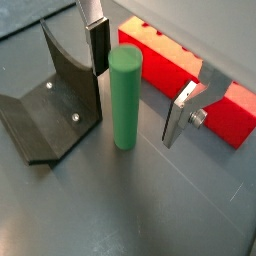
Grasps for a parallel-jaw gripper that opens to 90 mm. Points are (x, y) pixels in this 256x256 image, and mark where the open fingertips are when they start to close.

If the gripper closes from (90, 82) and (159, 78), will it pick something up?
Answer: Yes

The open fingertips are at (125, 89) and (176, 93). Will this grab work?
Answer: No

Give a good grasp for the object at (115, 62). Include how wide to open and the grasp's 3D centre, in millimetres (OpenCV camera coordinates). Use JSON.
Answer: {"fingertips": [[100, 89], [150, 89]], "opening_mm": 54, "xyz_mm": [0, -31, 168]}

